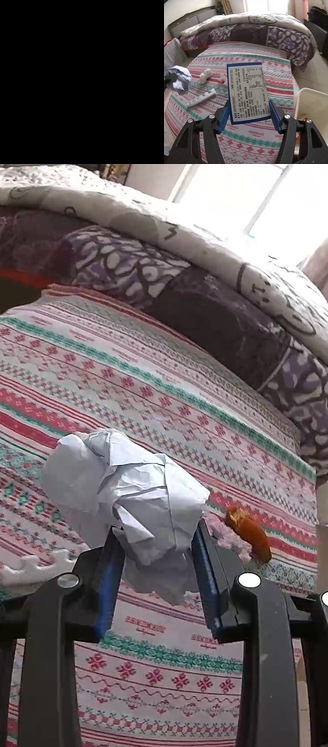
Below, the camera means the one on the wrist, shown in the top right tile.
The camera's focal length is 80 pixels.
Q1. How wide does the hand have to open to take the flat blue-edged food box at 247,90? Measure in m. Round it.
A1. 0.05 metres

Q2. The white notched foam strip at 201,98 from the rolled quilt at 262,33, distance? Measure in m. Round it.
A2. 0.46 metres

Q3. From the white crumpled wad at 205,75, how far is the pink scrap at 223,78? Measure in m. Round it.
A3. 0.09 metres

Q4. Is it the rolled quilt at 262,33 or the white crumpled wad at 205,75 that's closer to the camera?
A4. the white crumpled wad

